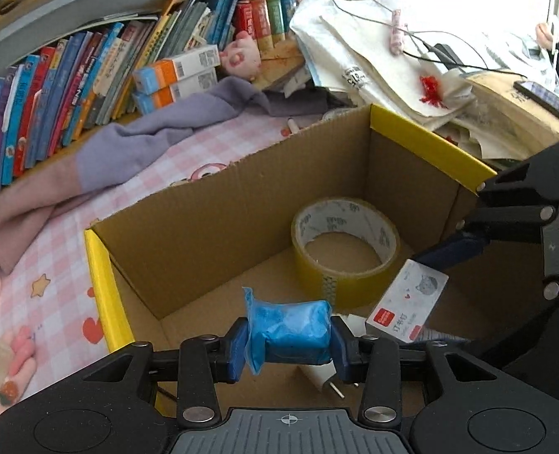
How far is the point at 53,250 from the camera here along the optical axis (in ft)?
1.059

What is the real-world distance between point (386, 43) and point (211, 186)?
39.7 centimetres

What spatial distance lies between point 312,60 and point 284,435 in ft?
1.429

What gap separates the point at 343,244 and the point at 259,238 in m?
0.079

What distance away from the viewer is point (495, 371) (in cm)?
6.3

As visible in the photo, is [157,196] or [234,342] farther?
[157,196]

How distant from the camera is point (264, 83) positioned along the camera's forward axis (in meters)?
0.477

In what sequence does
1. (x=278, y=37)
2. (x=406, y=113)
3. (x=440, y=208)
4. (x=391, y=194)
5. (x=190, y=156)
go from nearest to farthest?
(x=440, y=208), (x=391, y=194), (x=406, y=113), (x=190, y=156), (x=278, y=37)

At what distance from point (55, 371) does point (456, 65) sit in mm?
620

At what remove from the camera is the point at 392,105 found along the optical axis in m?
0.354

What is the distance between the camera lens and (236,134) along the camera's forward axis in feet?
1.476

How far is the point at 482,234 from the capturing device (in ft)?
0.459

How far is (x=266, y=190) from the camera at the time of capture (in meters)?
0.222

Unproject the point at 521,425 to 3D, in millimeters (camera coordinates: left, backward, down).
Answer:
(-52, -40, 42)

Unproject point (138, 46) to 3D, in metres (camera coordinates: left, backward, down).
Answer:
(0.242, -0.429, -0.313)

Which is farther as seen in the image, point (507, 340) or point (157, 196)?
point (157, 196)

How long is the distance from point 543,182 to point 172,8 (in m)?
0.593

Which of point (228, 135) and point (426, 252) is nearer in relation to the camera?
point (426, 252)

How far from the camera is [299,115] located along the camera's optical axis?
470 mm

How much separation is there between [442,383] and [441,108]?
0.409m

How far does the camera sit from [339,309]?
0.233 meters

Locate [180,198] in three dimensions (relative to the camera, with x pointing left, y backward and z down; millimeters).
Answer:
(62, -188, -18)

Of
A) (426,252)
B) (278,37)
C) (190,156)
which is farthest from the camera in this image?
(278,37)
